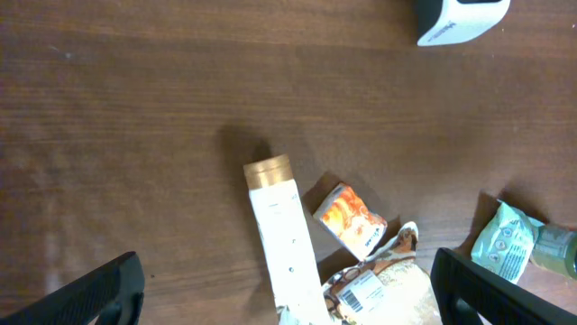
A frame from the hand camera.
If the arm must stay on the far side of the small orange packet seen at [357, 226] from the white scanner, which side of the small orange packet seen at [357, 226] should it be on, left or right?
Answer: left
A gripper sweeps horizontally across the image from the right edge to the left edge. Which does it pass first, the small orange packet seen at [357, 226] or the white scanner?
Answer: the white scanner
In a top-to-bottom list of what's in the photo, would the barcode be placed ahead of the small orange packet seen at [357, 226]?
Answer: no
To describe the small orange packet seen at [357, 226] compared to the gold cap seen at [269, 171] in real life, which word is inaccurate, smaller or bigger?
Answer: smaller
